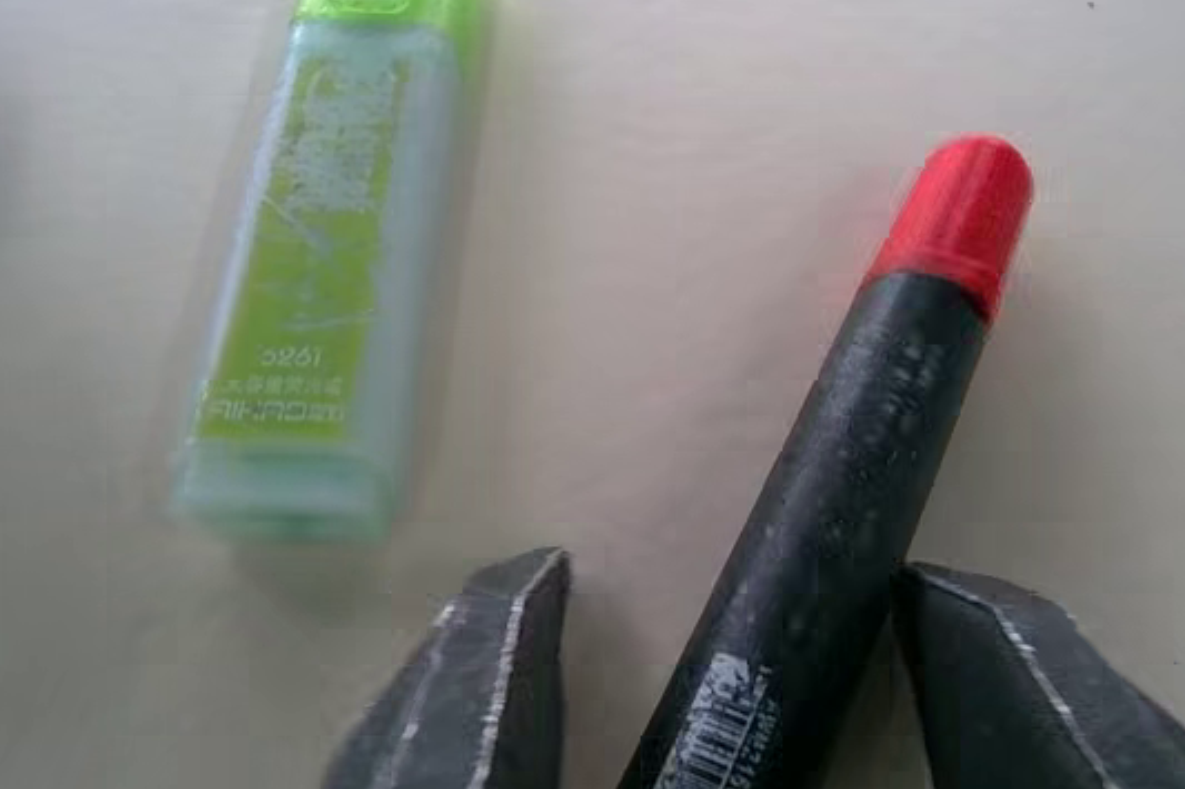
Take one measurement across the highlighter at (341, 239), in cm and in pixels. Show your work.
Real size ~ 2.4 cm
Edges: (242, 223), (433, 254)
Size in pixels = sqrt((433 - 242)**2 + (254 - 223)**2) = 193 px
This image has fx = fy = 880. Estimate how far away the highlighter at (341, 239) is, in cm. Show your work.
Depth = focal length * real size / size in pixels = 880 * 2.4 / 193 = 10.9 cm
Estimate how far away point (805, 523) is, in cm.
9.2
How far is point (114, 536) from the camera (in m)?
0.106
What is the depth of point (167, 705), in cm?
9.8
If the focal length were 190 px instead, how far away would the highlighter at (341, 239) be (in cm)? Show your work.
Depth = focal length * real size / size in pixels = 190 * 2.4 / 193 = 2.4 cm
